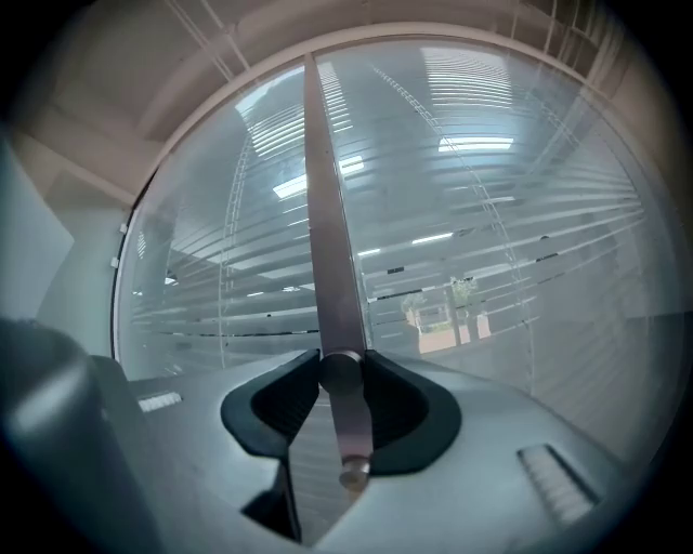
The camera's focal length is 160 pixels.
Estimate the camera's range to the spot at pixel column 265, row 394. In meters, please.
The estimated depth of the spot at pixel column 265, row 394 from the camera is 0.053 m.

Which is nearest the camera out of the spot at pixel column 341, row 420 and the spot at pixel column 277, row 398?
Weighing the spot at pixel column 341, row 420 against the spot at pixel column 277, row 398 for camera distance, the nearer is the spot at pixel column 277, row 398.

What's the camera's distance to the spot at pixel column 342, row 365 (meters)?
Relative to the camera, the spot at pixel column 342, row 365 sits at a depth of 0.103 m.

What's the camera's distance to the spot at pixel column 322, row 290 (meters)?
From where the picture was taken, the spot at pixel column 322, row 290 is about 0.120 m away.

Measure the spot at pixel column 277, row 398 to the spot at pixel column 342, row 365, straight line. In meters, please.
Between the spot at pixel column 277, row 398 and the spot at pixel column 342, row 365, the distance is 0.052 m.

